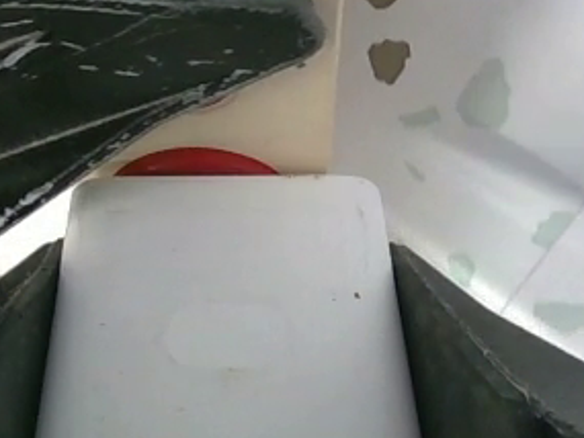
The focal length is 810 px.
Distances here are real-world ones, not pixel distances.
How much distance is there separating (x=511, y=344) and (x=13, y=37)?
7.2 cm

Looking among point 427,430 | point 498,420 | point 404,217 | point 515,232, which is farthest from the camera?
point 404,217

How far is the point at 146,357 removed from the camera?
11.5cm

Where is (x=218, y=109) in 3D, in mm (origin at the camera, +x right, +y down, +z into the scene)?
(-12, -18, 129)

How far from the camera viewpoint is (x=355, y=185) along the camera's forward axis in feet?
0.449

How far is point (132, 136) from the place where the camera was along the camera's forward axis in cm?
11.9

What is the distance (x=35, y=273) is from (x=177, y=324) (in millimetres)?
23

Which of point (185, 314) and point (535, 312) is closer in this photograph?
point (185, 314)

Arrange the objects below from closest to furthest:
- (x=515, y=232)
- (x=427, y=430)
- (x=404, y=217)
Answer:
(x=427, y=430) → (x=515, y=232) → (x=404, y=217)

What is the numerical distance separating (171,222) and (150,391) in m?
0.029

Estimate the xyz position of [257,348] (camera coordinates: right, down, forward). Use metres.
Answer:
(-0.005, 0.018, 0.117)

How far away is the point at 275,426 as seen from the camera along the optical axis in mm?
110

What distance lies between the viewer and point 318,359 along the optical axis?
11.7 cm

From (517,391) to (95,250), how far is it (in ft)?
0.225

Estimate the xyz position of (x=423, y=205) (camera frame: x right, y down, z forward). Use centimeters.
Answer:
(2.9, -0.3, 18.2)

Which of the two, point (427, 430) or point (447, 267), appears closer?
point (427, 430)

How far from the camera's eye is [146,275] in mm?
123

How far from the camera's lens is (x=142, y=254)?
0.409 ft

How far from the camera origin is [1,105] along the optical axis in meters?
0.112

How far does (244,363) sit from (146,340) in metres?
0.015

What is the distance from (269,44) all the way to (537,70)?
0.185 ft

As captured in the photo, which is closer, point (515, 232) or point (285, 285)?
point (285, 285)

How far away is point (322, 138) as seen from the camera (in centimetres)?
13.6
